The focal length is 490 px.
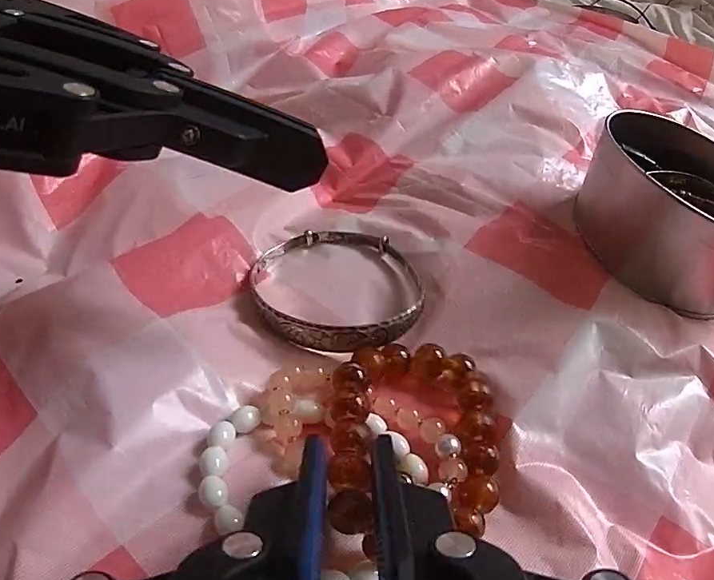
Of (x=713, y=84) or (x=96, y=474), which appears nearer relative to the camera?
(x=96, y=474)

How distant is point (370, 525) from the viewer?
0.109 meters

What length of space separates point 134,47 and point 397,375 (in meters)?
0.134

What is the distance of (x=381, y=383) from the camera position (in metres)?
0.153

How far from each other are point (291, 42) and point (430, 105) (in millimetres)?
145

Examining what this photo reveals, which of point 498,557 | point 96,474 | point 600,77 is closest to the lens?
point 498,557

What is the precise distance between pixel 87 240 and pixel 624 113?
265 mm

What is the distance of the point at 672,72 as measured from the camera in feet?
1.170

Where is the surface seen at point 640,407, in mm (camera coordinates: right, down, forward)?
(95, 37, 142)

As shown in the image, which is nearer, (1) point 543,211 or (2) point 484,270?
(2) point 484,270

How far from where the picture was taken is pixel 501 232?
0.202 metres

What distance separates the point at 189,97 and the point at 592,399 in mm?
150

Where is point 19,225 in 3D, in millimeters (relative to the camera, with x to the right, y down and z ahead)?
(-167, -36, 202)

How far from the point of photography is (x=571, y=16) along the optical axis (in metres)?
0.482

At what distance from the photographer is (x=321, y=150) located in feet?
0.440

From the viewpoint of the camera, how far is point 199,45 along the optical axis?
303 mm

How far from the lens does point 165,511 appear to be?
11.4 centimetres

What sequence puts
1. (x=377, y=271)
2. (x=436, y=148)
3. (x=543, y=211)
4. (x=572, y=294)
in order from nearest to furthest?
(x=572, y=294) < (x=377, y=271) < (x=543, y=211) < (x=436, y=148)

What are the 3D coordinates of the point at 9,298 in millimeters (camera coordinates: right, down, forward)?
(-145, 0, 169)

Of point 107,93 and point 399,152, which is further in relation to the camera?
point 399,152

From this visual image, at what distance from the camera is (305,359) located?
16.3cm

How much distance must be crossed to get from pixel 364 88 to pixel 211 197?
0.403 ft

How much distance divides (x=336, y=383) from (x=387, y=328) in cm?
3.0
